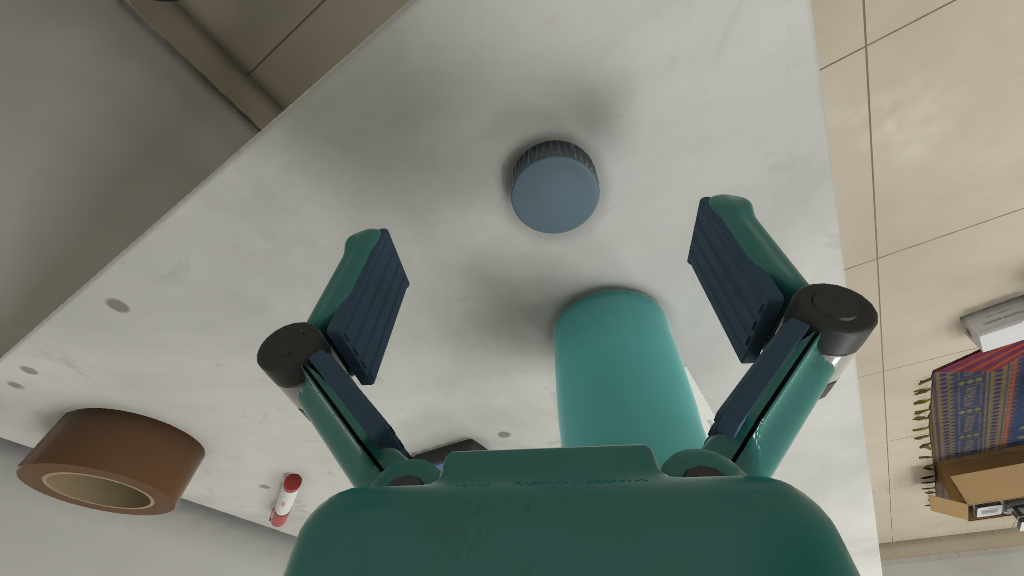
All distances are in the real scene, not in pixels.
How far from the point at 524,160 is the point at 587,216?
3.9cm

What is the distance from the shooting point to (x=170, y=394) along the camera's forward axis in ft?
1.097

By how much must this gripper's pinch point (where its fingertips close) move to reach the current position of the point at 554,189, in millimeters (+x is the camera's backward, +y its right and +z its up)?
(-45, 9, 28)

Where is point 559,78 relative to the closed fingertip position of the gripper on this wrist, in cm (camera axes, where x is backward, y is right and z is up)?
(-2.9, 1.0, 6.9)

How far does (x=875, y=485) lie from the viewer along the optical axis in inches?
85.27

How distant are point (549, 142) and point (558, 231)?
1.59 inches

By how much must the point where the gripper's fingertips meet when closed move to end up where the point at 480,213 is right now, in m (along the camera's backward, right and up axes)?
(-0.073, -0.026, 0.023)

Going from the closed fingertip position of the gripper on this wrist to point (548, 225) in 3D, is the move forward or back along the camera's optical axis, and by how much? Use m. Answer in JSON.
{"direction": "forward", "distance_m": 0.058}

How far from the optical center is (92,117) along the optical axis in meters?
0.586

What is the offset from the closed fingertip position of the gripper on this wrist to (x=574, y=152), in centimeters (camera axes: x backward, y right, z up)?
(-3.9, 1.7, 4.3)

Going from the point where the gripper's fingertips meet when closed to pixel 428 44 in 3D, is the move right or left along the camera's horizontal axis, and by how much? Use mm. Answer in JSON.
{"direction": "left", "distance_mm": 42}

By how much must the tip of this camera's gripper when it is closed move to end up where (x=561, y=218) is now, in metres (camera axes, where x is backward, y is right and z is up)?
(-0.055, 0.014, 0.017)

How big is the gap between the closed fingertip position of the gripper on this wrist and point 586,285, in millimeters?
111

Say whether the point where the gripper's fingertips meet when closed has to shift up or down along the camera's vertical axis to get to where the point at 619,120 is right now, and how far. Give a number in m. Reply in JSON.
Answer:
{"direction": "up", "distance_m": 0.057}

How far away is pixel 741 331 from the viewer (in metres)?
0.102

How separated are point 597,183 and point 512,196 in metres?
0.038

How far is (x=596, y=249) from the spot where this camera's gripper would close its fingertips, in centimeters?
9.4

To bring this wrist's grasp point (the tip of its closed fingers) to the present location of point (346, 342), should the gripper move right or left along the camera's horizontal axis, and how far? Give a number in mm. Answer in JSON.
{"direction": "left", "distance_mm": 51}

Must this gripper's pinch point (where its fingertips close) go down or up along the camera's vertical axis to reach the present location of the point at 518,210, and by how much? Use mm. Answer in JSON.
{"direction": "up", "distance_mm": 21}

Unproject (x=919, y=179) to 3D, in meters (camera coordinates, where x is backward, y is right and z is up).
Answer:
(-0.978, 0.976, 0.260)
